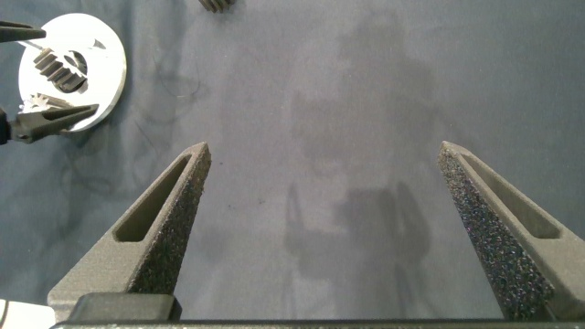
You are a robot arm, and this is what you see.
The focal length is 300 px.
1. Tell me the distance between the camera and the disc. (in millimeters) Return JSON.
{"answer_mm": 332}
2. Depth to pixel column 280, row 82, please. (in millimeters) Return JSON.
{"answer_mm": 296}
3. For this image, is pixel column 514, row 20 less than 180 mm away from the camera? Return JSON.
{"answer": false}
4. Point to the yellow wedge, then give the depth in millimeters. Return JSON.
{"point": null, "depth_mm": null}
